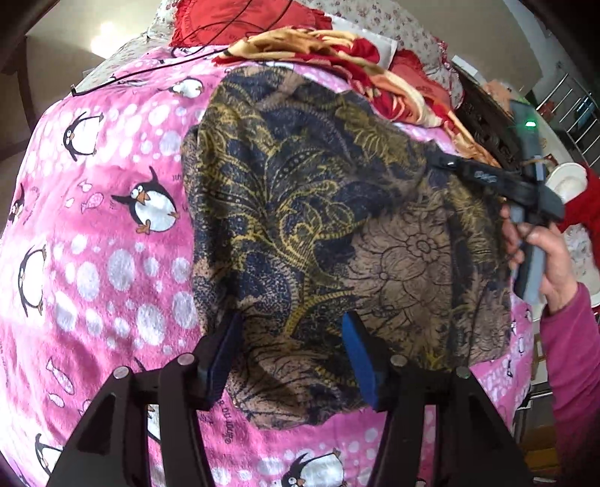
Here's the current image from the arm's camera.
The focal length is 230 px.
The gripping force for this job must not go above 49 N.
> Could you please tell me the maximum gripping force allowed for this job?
The maximum gripping force allowed is 49 N.
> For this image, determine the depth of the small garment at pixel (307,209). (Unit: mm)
About 139 millimetres.
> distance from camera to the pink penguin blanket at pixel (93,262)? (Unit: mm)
About 100 millimetres.
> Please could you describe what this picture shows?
A dark cloth with a gold and tan floral pattern lies on a pink penguin-print cover, with black gripper jaws in the foreground, a hand holding another gripper device on the right, and red and orange fabrics at the top.
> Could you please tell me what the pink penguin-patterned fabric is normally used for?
Covering a bed
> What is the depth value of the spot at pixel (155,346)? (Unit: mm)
About 109 millimetres.
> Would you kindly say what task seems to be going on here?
Someone seems to be folding or arranging a dark patterned cloth using handheld grippers.
